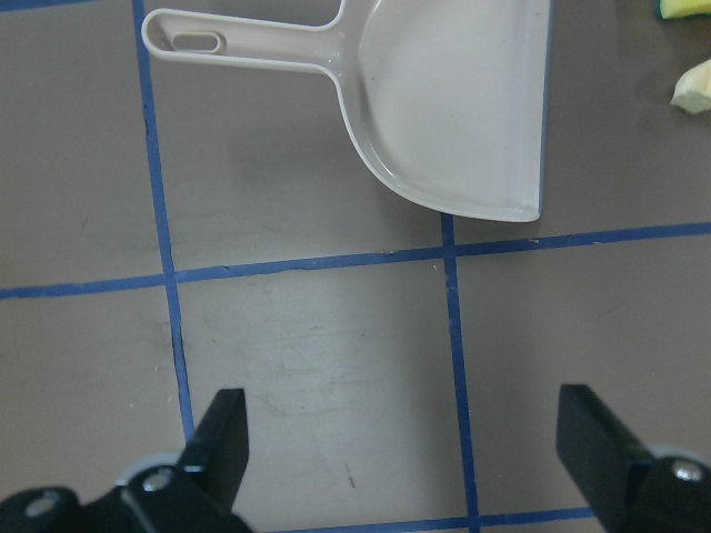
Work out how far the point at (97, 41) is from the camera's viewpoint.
Looks like 42.8 cm.
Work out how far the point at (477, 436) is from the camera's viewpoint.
44.3 cm, roughly.
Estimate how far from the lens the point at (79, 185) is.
43.8 cm, roughly.
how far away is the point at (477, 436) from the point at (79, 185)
It comes to 39.9 cm.
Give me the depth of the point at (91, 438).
I'd say 45.6 cm.
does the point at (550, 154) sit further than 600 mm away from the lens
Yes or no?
No.
